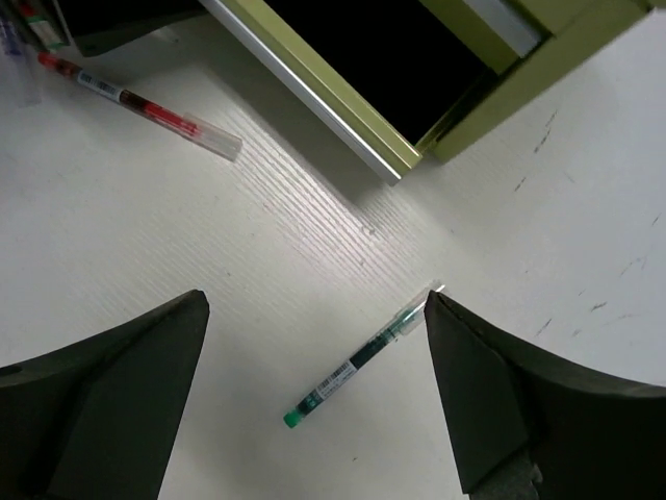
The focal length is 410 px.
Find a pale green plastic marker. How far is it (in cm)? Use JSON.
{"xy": [403, 323], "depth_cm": 28.0}
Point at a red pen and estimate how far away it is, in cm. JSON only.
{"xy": [188, 125], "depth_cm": 27.0}
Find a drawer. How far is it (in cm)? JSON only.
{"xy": [382, 70], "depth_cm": 26.0}
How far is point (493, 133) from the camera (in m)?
0.296
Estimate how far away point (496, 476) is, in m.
0.088
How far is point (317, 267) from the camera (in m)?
0.281
